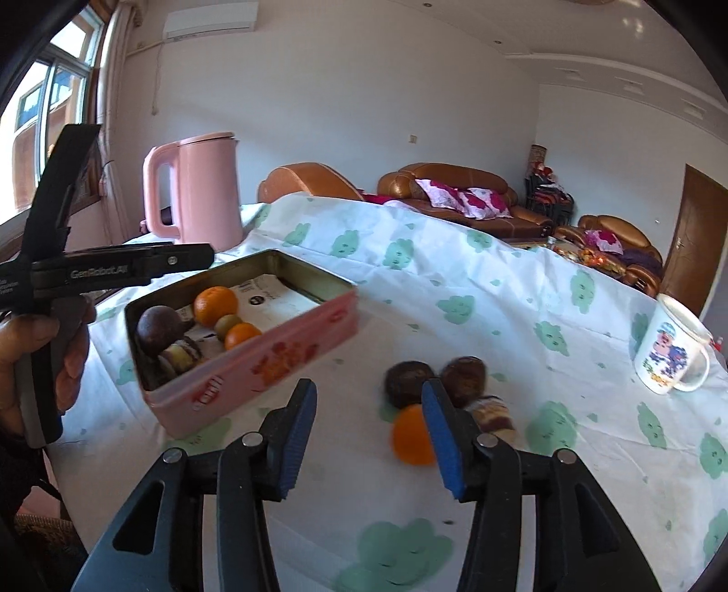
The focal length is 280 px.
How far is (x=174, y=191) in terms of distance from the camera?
1.185ft

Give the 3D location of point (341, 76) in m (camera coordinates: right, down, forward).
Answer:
(-0.237, -2.183, 1.878)

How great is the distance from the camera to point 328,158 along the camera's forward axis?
2.285 m

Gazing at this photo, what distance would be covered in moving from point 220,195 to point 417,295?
36.7cm

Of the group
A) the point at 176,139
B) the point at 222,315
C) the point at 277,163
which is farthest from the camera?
the point at 277,163

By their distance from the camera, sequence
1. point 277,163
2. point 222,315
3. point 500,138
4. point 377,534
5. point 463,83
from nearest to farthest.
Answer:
point 377,534
point 222,315
point 277,163
point 463,83
point 500,138

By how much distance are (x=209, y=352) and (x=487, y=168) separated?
3970 mm

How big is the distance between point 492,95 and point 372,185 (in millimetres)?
2279

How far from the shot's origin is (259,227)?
0.502 meters

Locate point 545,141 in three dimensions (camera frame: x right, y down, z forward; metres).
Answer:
(2.864, -2.763, 3.172)

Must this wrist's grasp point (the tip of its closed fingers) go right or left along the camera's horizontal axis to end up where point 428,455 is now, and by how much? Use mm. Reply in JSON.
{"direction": "right", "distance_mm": 34}

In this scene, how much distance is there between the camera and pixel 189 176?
353mm

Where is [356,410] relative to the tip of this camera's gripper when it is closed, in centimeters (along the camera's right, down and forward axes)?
(-0.9, 3.3, 6.4)

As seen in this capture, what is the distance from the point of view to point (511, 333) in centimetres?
27.1

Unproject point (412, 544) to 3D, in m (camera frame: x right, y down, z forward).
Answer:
(0.024, 0.125, 0.111)

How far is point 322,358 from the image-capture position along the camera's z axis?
9.38 inches

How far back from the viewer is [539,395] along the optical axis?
0.195 metres

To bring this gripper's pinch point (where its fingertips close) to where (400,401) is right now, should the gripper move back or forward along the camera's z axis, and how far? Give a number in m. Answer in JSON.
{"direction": "forward", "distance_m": 0.058}

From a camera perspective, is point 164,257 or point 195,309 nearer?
point 164,257

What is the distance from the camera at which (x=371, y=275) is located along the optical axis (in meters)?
0.373

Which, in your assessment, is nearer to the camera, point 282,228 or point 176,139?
point 282,228

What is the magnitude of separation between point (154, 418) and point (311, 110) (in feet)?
8.614

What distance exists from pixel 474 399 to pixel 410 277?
0.726 ft

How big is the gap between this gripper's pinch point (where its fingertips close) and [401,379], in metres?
0.069

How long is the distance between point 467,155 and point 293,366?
3.637m

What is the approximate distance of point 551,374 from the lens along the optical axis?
220 mm
